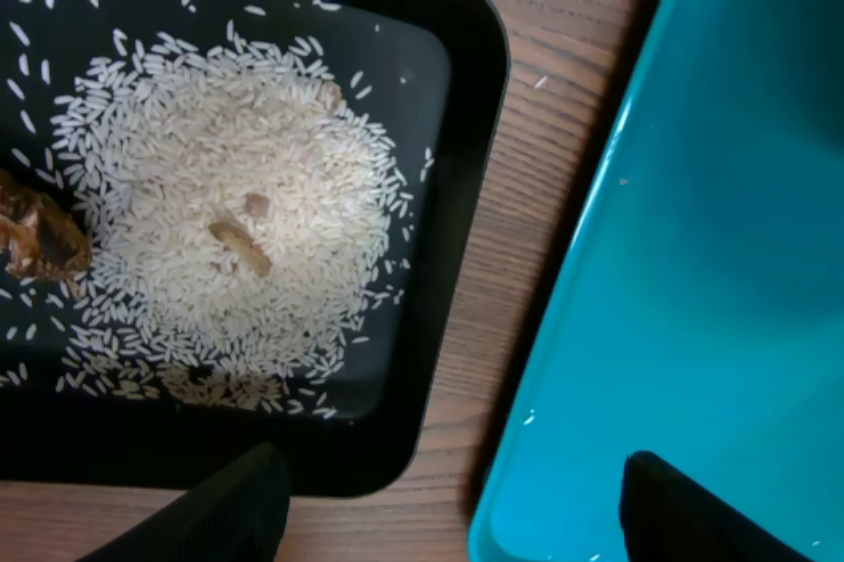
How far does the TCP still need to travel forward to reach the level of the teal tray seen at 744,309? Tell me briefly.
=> About 6.3 in, forward only.
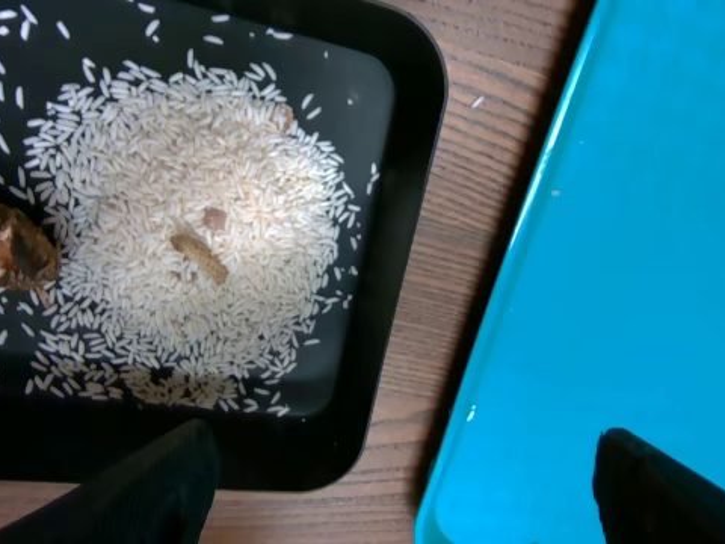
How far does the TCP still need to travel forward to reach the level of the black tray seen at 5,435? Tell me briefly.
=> About 3.0 in, forward only.
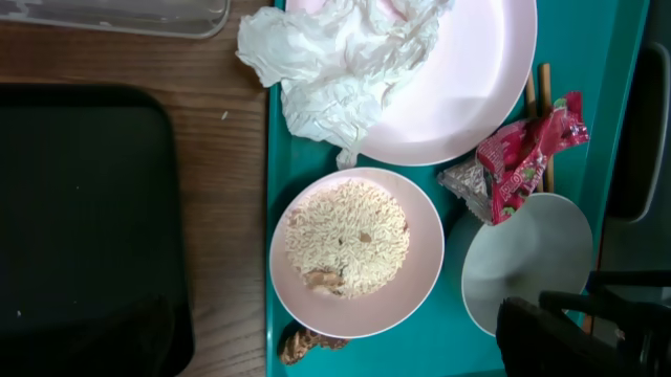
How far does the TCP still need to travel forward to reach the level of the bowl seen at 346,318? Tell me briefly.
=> About 4.3 in, forward only.
